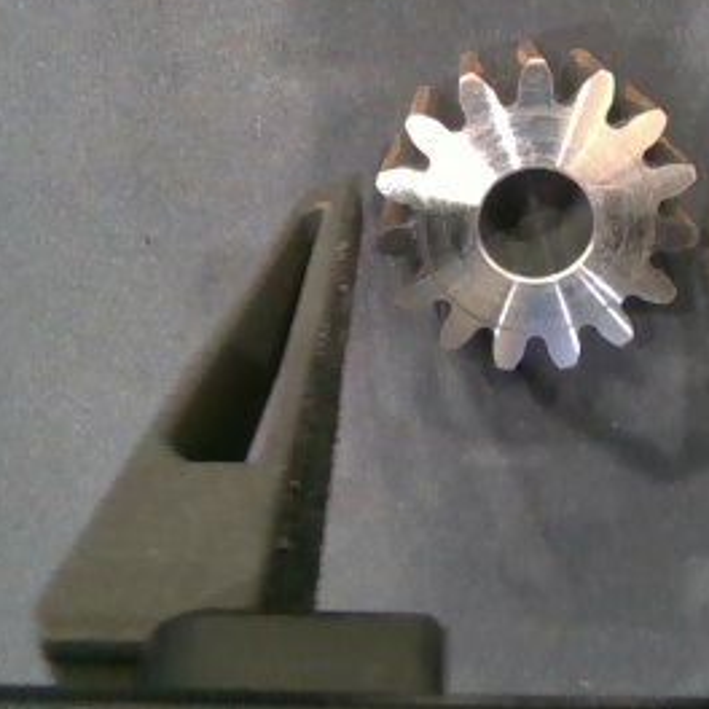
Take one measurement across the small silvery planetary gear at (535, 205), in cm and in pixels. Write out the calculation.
Actual size ~ 3.9 cm
Endpoints: (535, 49), (535, 337)
Apparent size = 337 - 49 = 288 px
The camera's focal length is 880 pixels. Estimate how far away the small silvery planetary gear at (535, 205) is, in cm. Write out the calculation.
Distance from the camera = focal length * actual size / apparent size = 880 * 3.9 / 288 = 11.9 cm
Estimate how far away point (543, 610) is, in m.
0.161
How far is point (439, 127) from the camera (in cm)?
11.7
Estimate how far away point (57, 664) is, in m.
0.062
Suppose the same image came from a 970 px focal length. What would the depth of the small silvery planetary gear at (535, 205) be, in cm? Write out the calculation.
Distance from the camera = focal length * actual size / apparent size = 970 * 3.9 / 288 = 13.1 cm
